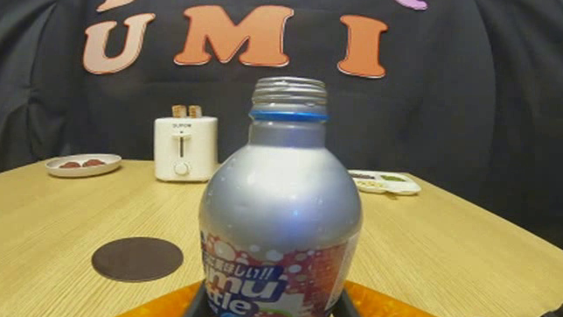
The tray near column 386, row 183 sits 66.0 cm from the camera.
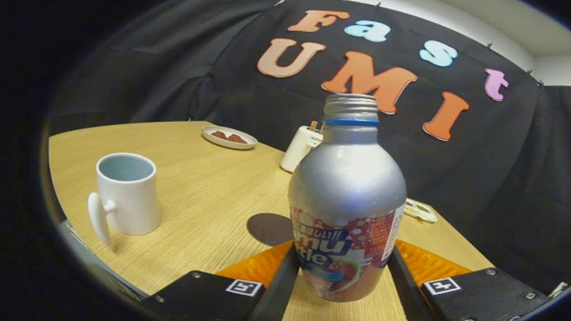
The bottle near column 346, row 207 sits 8.7 cm from the camera.
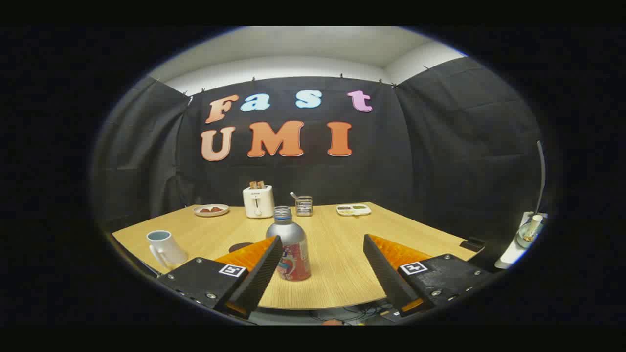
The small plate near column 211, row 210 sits 71.4 cm from the camera.
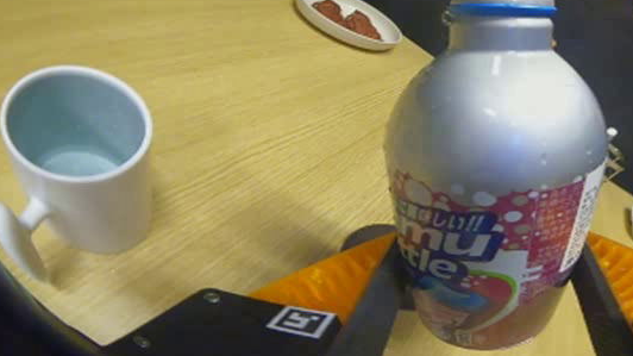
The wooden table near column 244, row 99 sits 38.0 cm from the camera.
